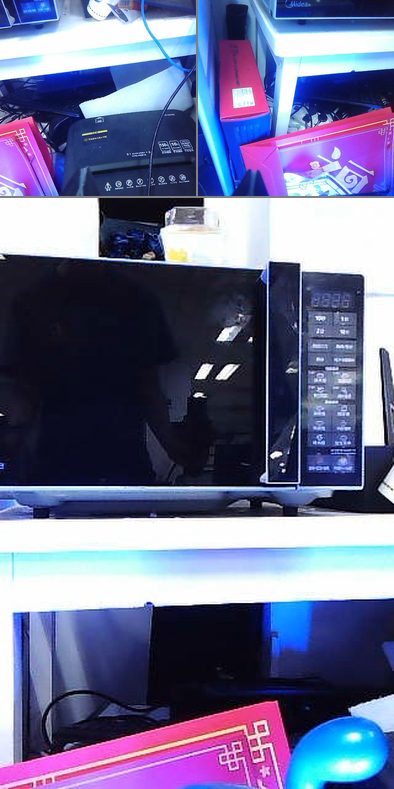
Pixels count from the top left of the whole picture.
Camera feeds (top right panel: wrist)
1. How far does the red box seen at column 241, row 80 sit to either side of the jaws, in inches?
left 3.0in
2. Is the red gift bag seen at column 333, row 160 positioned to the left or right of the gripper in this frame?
right
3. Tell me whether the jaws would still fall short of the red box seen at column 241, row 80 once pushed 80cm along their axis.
no
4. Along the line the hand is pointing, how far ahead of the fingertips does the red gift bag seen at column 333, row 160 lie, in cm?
28.7cm
